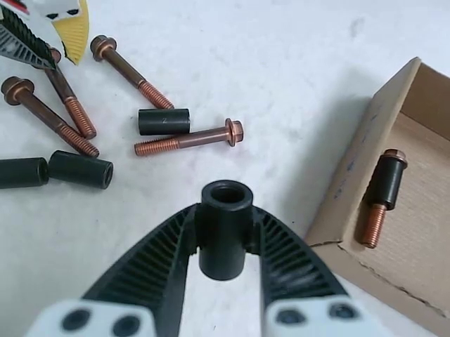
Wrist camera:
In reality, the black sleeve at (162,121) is 16 millimetres wide.
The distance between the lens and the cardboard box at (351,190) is 185 millimetres.
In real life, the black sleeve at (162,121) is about 32 millimetres long.
